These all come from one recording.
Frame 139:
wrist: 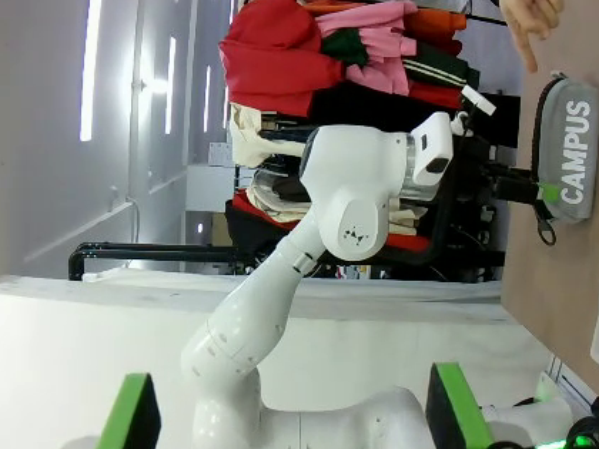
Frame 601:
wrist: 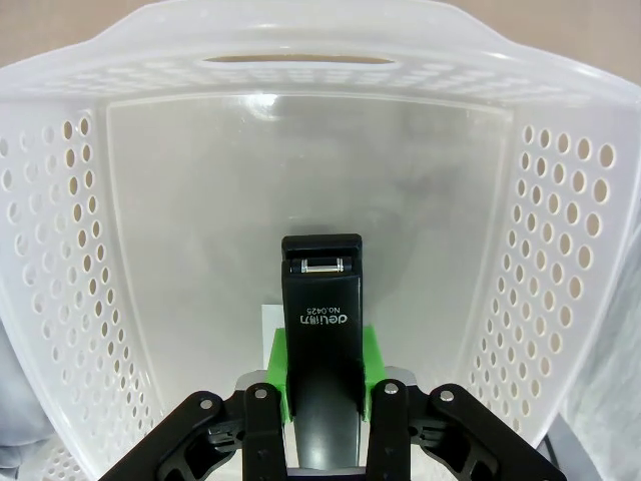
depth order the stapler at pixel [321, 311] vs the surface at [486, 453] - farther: the stapler at pixel [321, 311]
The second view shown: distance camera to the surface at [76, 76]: 8cm
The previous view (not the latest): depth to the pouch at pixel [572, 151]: 68cm
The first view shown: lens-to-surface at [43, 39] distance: 227cm
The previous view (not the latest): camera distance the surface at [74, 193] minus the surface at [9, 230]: 76cm
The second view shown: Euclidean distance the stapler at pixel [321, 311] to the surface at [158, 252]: 9cm
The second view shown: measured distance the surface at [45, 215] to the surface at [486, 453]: 17cm
